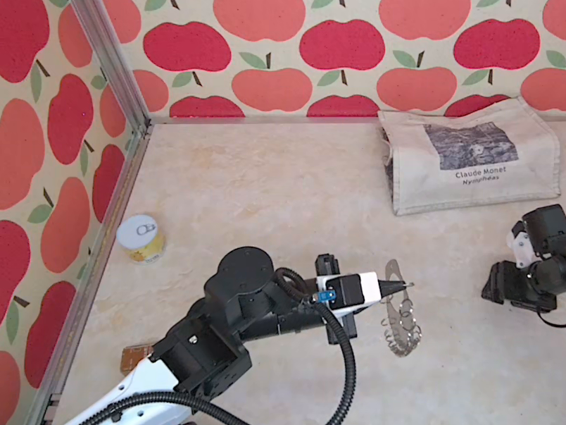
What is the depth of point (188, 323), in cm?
56.0
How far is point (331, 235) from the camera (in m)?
1.03
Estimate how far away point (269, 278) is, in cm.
51.9
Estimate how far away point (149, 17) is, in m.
1.08
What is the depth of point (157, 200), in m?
1.10
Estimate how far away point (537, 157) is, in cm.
107.0
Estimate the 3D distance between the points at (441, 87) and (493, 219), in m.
0.34
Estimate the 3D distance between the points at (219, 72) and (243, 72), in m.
0.06
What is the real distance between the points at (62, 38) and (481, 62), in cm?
86.2
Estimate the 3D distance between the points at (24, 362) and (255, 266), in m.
0.59
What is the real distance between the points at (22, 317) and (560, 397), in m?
0.89
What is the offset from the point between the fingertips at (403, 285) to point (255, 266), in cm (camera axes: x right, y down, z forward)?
-16.1, -4.3, -10.6
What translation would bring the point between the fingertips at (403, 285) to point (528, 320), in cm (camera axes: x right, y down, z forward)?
24.7, 12.7, 28.4
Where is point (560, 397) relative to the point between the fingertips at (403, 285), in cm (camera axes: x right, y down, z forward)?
27.1, 22.7, 20.1
